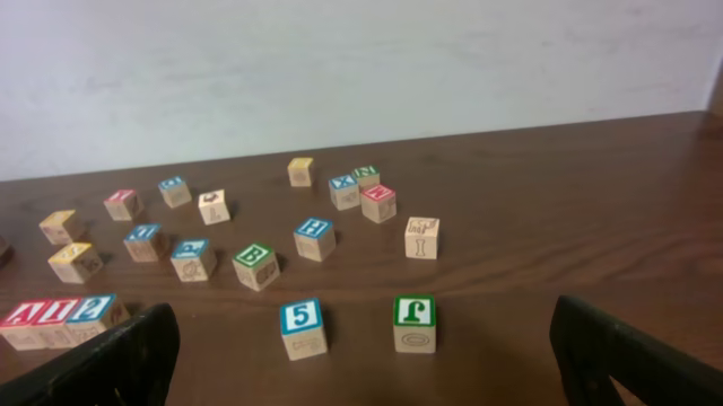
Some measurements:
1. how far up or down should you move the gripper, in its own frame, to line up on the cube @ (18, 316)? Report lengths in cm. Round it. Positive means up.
-15
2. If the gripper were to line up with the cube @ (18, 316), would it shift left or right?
left
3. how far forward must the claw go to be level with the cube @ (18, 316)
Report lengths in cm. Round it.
16
